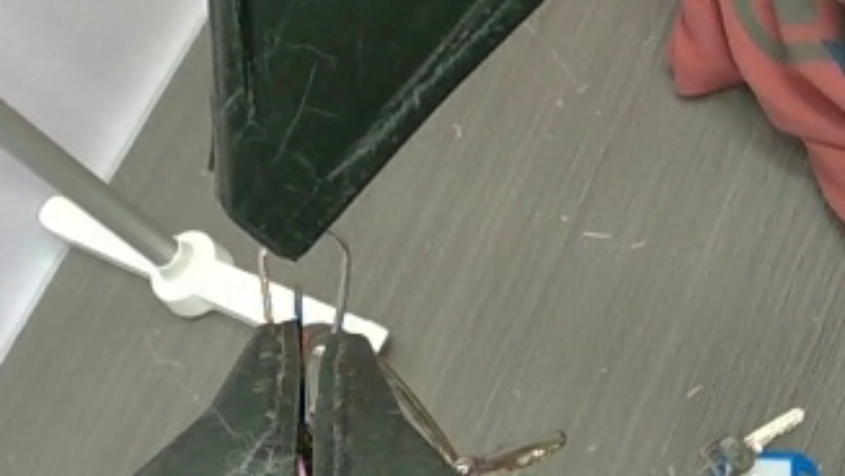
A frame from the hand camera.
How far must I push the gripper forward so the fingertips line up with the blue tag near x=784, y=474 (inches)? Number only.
5.4

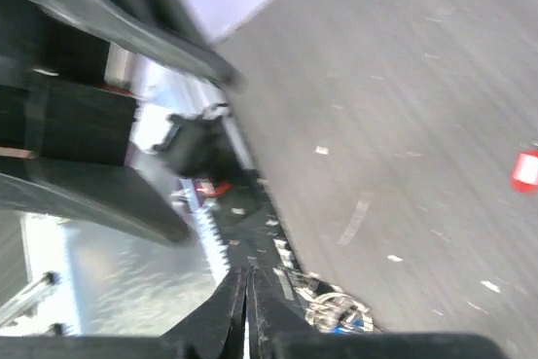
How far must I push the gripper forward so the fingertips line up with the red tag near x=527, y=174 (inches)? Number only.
9.3

